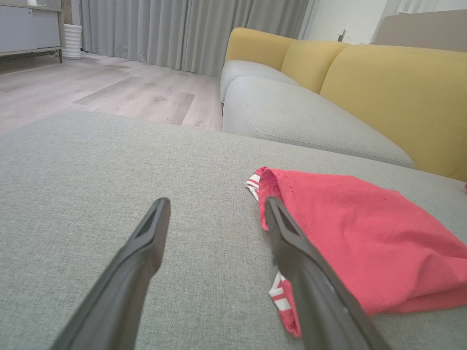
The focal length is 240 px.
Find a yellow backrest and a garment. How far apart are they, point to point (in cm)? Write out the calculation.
Yellow backrest: at (441, 98), depth ~ 71.0 cm
Garment: at (407, 268), depth ~ 19.1 cm
Difference in the image plane ~ 64.6 cm
Depth difference = 71.0 - 19.1 = 51.9 cm
Distance = sqrt(difference in the image plane**2 + depth difference**2) = sqrt(64.6**2 + 51.9**2) = 82.9 cm
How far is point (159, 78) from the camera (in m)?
2.689
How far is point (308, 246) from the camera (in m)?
0.077
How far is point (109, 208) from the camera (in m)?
0.236
